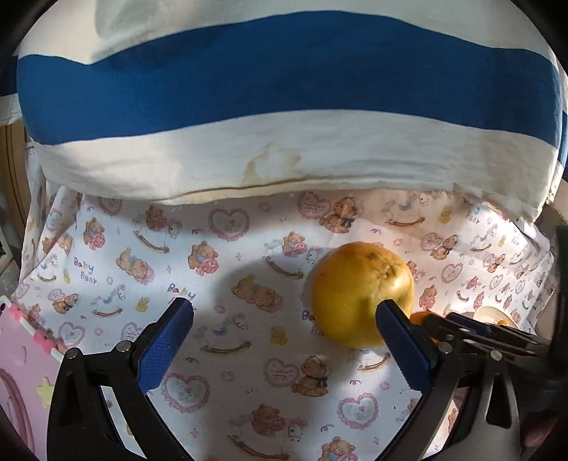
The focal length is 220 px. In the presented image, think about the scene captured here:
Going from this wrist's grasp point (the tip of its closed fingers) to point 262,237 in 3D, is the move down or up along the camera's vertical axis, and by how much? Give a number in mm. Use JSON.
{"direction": "up", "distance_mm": 35}

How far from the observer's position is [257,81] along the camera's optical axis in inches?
3.19

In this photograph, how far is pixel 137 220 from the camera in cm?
17.5

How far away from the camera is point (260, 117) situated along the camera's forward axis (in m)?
0.088

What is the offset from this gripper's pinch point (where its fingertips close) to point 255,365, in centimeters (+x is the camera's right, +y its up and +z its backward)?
(-2.1, -6.5, -1.6)

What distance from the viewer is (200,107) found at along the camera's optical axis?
8.5cm

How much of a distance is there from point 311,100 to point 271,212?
108 millimetres

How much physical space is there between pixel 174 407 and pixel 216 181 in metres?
0.150

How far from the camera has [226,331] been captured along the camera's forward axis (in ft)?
0.546

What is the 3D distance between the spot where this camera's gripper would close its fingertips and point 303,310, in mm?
79

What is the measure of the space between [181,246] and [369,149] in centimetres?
17.4

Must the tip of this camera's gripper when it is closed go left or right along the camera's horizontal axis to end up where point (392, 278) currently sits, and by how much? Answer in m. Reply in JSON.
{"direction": "right", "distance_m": 0.075}

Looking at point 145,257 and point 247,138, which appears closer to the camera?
point 247,138

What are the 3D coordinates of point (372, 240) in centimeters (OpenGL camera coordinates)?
(8.3, -0.3, -19.0)

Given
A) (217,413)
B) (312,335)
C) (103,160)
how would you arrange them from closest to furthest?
(103,160)
(217,413)
(312,335)

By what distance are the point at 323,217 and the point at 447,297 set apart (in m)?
0.214

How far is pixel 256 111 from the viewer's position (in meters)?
0.087

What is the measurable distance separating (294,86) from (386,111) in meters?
0.045

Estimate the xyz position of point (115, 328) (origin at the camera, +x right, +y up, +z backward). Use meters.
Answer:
(-0.153, -0.085, -0.143)

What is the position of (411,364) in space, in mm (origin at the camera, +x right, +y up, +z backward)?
(51, -50, -64)

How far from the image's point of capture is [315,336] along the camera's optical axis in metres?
0.178

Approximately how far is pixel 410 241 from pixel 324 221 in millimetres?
91

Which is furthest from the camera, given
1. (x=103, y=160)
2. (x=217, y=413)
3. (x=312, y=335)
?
(x=312, y=335)

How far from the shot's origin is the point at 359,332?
0.136 metres

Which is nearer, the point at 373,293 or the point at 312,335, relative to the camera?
the point at 373,293

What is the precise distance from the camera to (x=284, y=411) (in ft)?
0.388

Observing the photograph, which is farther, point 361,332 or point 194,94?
point 361,332
